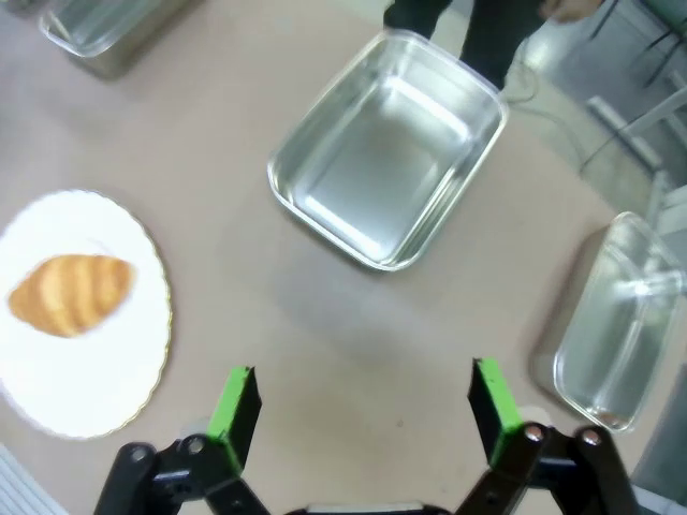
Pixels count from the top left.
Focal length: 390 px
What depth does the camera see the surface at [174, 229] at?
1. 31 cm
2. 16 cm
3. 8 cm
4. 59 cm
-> 1
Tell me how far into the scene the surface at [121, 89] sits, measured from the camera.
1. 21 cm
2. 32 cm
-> 2
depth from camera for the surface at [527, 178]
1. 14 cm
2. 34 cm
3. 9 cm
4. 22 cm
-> 2
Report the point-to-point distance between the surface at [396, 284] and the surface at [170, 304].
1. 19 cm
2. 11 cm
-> 1
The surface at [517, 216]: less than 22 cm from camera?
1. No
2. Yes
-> 1
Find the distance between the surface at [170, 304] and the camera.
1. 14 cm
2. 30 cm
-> 2
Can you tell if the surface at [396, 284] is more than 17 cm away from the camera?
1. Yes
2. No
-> 1
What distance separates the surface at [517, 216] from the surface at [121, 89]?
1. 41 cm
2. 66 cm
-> 1
